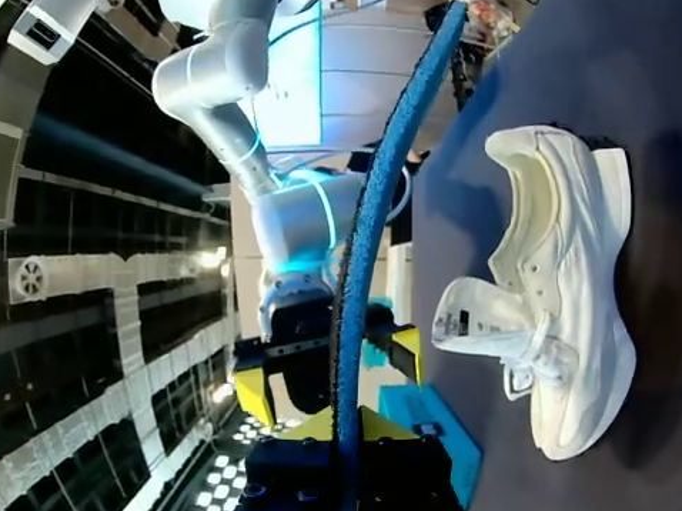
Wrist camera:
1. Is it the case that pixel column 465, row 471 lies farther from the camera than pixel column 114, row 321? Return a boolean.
false
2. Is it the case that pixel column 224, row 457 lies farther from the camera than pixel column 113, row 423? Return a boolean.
true
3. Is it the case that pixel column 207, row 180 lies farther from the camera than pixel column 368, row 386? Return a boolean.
true
